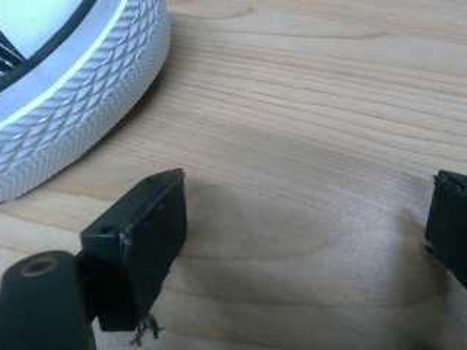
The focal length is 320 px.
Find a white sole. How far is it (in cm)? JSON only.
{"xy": [19, 152], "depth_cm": 9.5}
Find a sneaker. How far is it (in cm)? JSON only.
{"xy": [66, 56], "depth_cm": 9.1}
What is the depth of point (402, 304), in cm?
9.4
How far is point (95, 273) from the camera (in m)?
0.063
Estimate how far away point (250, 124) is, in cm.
12.5
